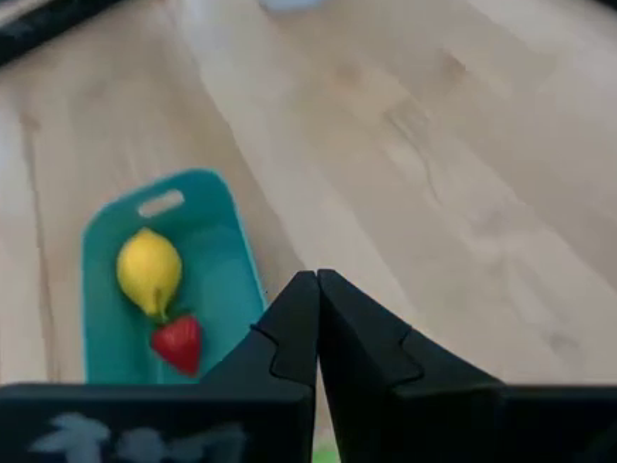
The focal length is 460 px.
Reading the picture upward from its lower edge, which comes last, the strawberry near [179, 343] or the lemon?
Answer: the lemon
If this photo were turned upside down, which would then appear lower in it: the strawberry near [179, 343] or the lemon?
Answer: the lemon
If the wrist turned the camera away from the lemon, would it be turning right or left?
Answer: right
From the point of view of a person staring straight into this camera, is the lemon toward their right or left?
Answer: right
